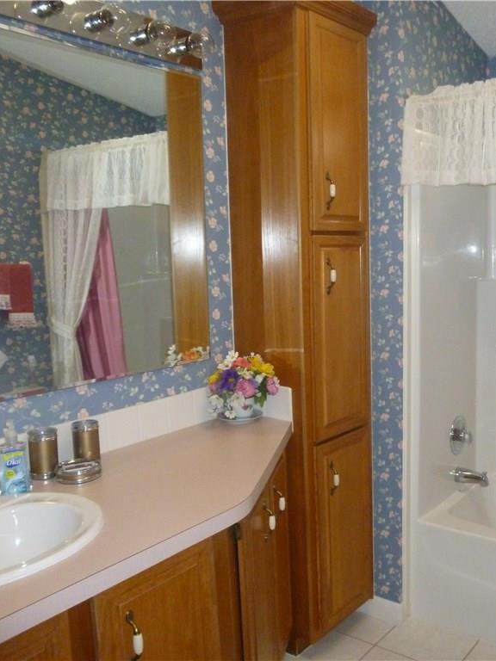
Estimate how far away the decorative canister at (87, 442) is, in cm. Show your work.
Edges: (84, 419), (87, 461)
True size ≈ 11.6 cm
Size in pixels = √((87 - 84)² + (461 - 419)²) = 42 px
Focal length ≈ 640 px
Depth = focal length × true size / size in pixels = 640 × 11.6 / 42 = 176.8 cm
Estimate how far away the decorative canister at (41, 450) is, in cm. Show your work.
Edges: (41, 427), (44, 481)
True size ≈ 14.1 cm
Size in pixels = √((44 - 41)² + (481 - 427)²) = 54 px
Depth = focal length × true size / size in pixels = 640 × 14.1 / 54 = 167.1 cm
